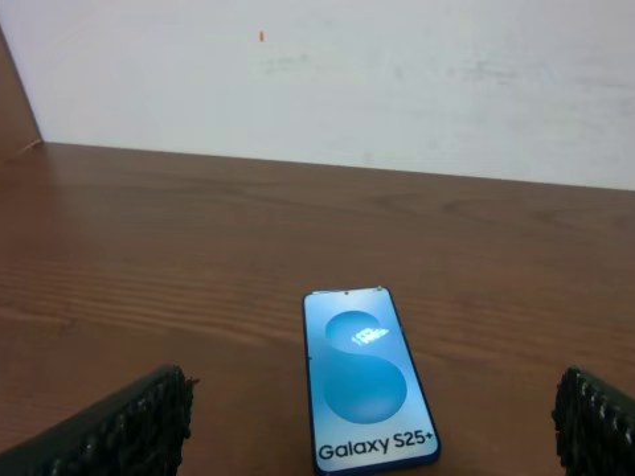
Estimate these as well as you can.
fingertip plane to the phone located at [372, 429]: 112 millimeters
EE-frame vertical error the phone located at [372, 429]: down: 146 millimeters
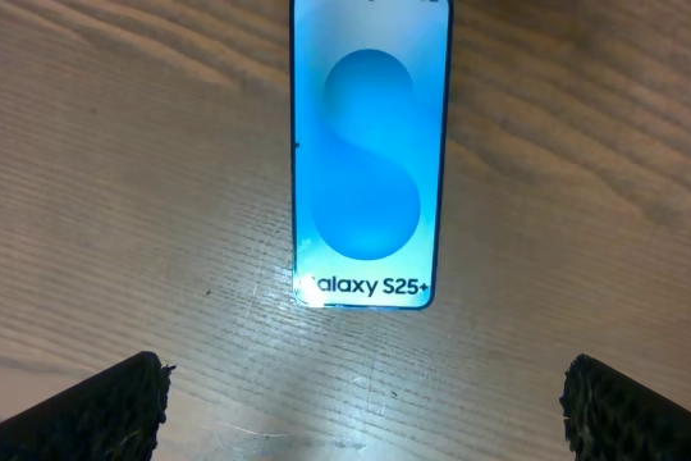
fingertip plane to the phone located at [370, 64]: 138 millimeters
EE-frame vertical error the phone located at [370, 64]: up: 57 millimeters
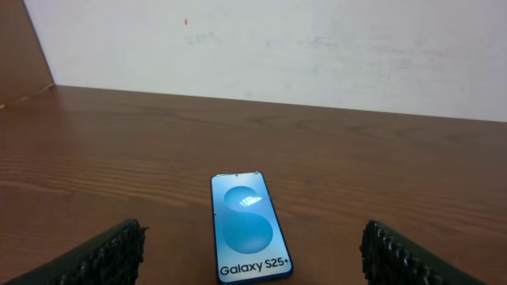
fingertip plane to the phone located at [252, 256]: 113 millimeters
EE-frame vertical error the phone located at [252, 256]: down: 146 millimeters
